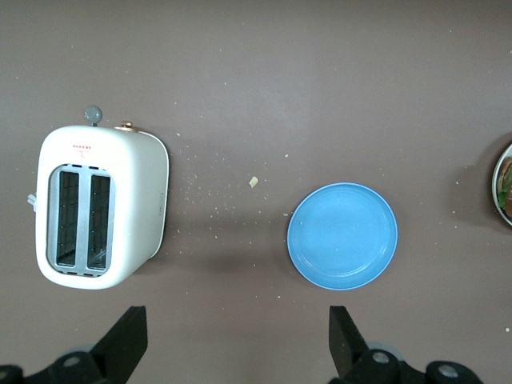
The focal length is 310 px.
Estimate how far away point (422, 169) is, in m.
0.559
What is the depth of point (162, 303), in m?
0.592
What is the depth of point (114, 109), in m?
0.543
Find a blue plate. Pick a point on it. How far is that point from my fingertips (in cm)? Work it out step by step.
Where the fingertips would meet: at (239, 312), depth ≈ 16.4 cm
Blue plate: at (342, 230), depth ≈ 56.9 cm
Forward = object depth - fingertip depth = 56.9 - 16.4 = 40.5 cm
Right of the fingertips ≈ 16.3 cm
Down from the fingertips ≈ 0.1 cm
Distance = √(forward² + right² + down²) = √(40.5² + 16.3² + 0.1²) = 43.7 cm
